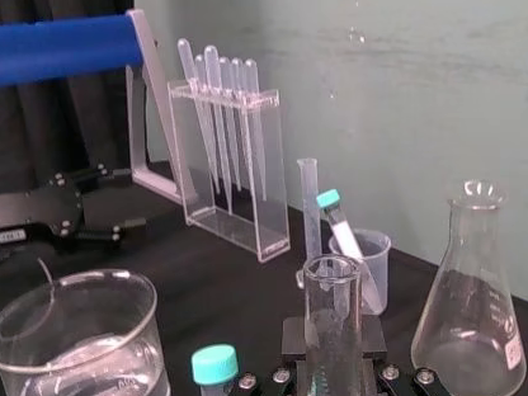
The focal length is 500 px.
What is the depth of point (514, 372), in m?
0.360
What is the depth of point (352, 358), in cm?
14.8
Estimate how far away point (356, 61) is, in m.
0.915
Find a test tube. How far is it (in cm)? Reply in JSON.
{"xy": [326, 361], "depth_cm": 14.8}
